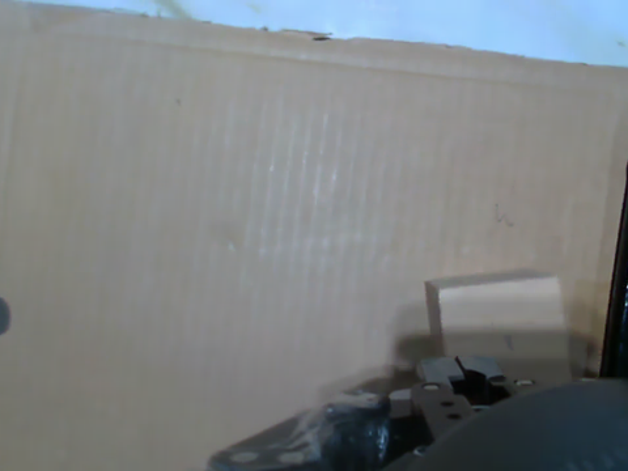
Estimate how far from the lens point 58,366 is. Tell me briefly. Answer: 30.4 cm or so.
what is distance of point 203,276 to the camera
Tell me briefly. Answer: Its depth is about 30.0 cm.
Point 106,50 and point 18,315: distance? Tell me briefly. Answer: It's about 13.9 cm.
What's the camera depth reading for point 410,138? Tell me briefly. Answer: About 29.5 cm from the camera.
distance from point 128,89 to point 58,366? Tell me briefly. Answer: They're about 14.2 cm apart.
